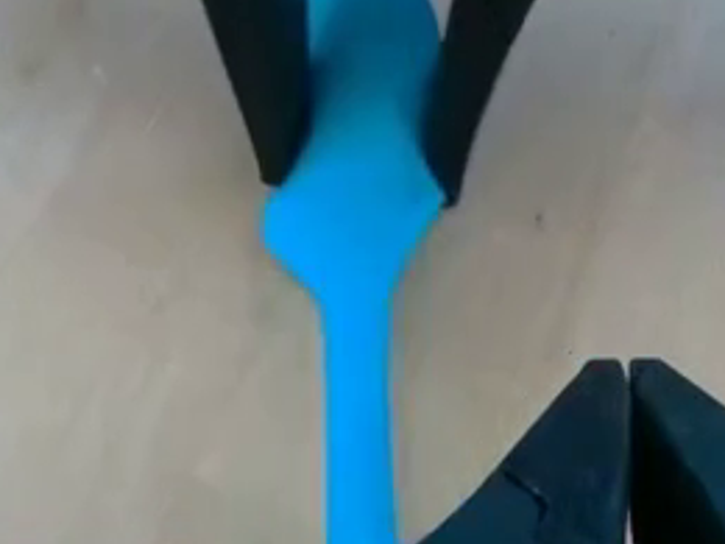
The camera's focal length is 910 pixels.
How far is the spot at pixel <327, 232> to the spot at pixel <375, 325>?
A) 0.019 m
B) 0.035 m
A
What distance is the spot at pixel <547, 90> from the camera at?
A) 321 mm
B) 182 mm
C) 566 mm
B
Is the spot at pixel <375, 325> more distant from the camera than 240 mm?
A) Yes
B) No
B
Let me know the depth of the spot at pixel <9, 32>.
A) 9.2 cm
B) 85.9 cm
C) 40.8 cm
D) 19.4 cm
D
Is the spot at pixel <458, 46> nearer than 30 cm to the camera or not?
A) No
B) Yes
B
